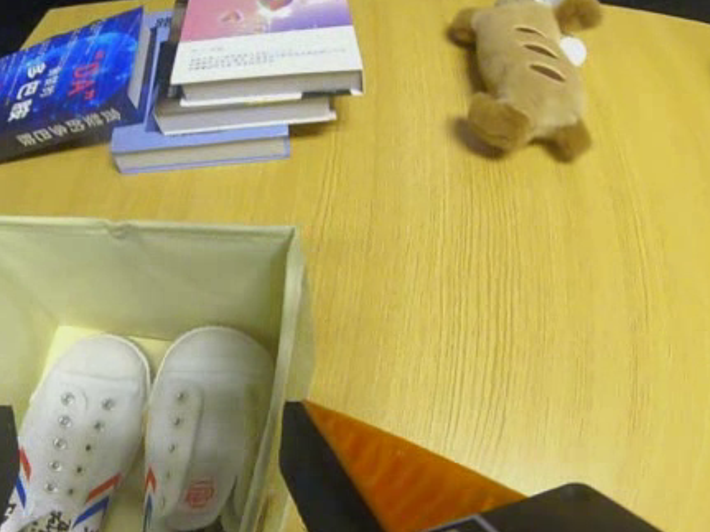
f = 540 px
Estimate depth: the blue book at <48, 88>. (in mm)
The camera is 439 millimetres from the blue book at <48, 88>.
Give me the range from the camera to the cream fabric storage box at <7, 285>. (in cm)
27.4 centimetres, roughly.
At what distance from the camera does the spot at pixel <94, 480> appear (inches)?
Around 10.7 inches.
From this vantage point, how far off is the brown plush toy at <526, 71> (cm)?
About 43.3 centimetres.
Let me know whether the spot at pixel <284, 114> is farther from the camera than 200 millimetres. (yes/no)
yes
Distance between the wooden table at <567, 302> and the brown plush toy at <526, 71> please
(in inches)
roughly 8.6 inches
